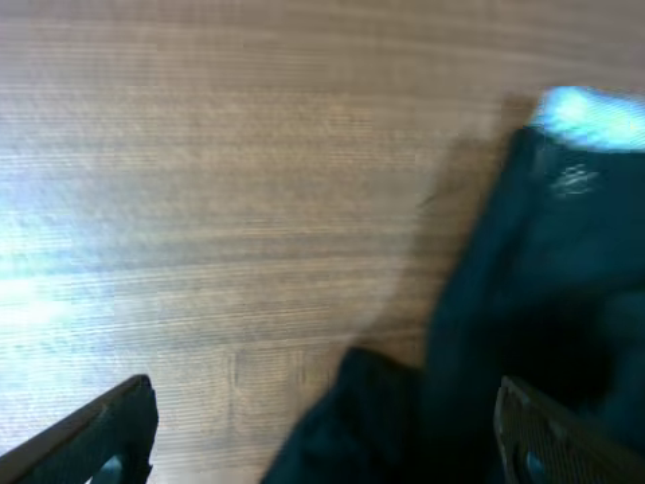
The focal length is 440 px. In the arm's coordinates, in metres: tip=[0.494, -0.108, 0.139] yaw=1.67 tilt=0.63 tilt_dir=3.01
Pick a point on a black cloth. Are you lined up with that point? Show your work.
Black cloth: at (599, 303)
Going straight down, the gripper lands at: (283, 344)
Error right in the picture ~ 0.201 m
Error up in the picture ~ 0.025 m
Picture right, in the arm's axes = (cos(yaw), sin(yaw)) = (cos(1.67), sin(1.67)) = (-0.099, 0.995)
Picture up, in the arm's axes = (-sin(yaw), cos(yaw)) = (-0.995, -0.099)
Move = error right * picture right + error up * picture up = 0.201 * (-0.099, 0.995) + 0.025 * (-0.995, -0.099) = (-0.045, 0.198) m
Target = tip + move = (0.494, -0.108) + (-0.045, 0.198) = (0.449, 0.090) m
Length of the move = sqrt((-0.045)**2 + 0.198**2) = 0.203 m
Lined up (within 0.02 m)? 0.203 >= 0.02, so no
